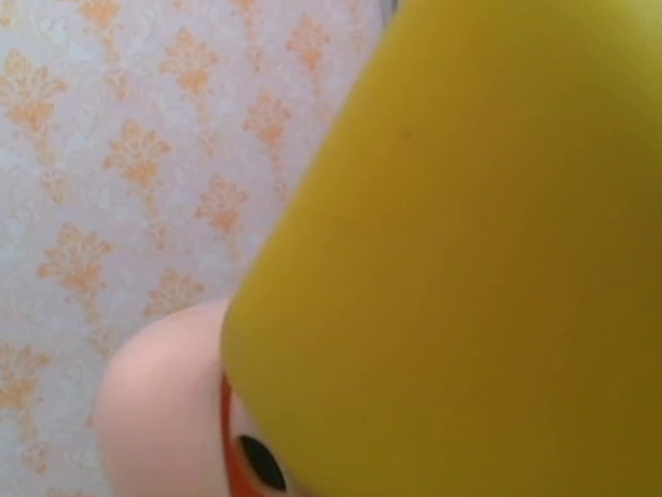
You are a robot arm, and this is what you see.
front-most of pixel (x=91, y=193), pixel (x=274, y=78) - pixel (x=91, y=193)
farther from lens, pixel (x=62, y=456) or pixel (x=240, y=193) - pixel (x=240, y=193)
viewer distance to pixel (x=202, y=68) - 623 millimetres
